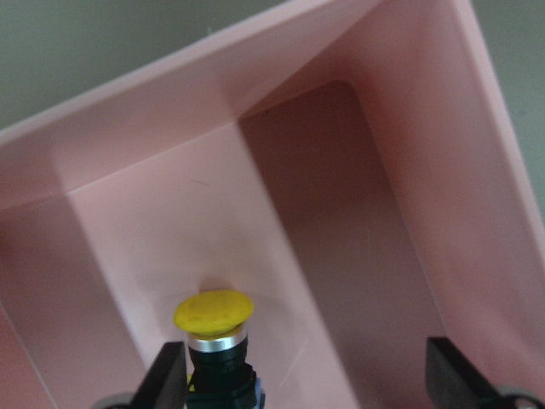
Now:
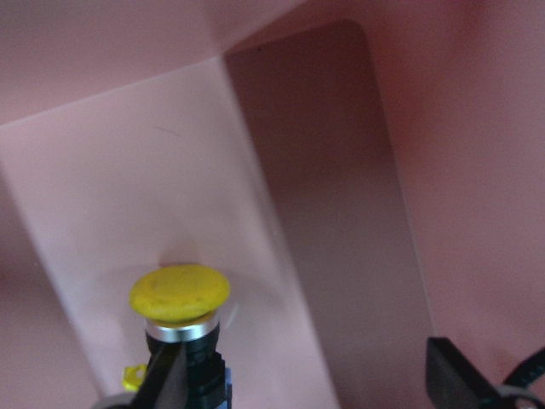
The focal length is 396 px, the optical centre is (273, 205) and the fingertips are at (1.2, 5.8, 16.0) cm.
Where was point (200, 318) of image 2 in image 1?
[229, 332]
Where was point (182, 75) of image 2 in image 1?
[206, 139]
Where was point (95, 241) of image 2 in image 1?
[149, 273]
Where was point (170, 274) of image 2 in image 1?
[206, 297]
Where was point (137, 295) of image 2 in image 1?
[179, 313]
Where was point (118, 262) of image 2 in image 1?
[167, 289]
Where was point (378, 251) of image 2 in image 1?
[386, 269]
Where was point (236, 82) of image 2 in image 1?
[249, 139]
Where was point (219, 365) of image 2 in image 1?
[249, 373]
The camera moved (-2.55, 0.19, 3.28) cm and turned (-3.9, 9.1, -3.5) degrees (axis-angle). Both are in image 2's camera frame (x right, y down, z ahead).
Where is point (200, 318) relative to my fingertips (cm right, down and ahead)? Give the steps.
Match in image 1: (229, 332)
Lens distortion: small
With the camera's turn undone = (229, 332) rotated by (3.9, -9.1, 3.5) degrees = (158, 302)
Parallax in x = 158 − 200 = -42 px
Pixels from centre = 158 − 273 = -115 px
Depth = (focal length × move right − pixels from centre × move ahead) / parallax = (396 × (-2.55) − (-115) × 3.28) / (-42) = (-1009.8 − (-377.2)) / (-42) = -632.6 / (-42) = 15.1 cm
Right of the camera = (x − centre x) × depth / focal length = (200 − 273) × 15.1 / 396 = -2.8 cm
Down from the camera = (y − centre y) × depth / focal length = (318 − 205) × 15.1 / 396 = 4.3 cm
Offset = (right, down, depth) − fingertips = (-2.8, 4.3, 15.1) − (1.2, 5.8, 16.0) = (-4.0, -1.5, -0.9) cm
Between the fingers? maybe
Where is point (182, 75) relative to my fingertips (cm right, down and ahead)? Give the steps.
Match in image 1: (206, 139)
Lens distortion: small
With the camera's turn undone = (206, 139) rotated by (3.9, -9.1, 3.5) degrees = (143, 101)
Parallax in x = 143 − 182 = -39 px
Pixels from centre = 143 − 273 = -130 px
Depth = (focal length × move right − pixels from centre × move ahead) / parallax = (396 × (-2.55) − (-130) × 3.28) / (-39) = (-1009.8 − (-426.4)) / (-39) = -583.4 / (-39) = 15.0 cm
Right of the camera = (x − centre x) × depth / focal length = (182 − 273) × 15.0 / 396 = -3.4 cm
Down from the camera = (y − centre y) × depth / focal length = (75 − 205) × 15.0 / 396 = -4.9 cm
Offset = (right, down, depth) − fingertips = (-3.4, -4.9, 15.0) − (1.2, 5.8, 16.0) = (-4.6, -10.7, -1.0) cm
Between the fingers? no
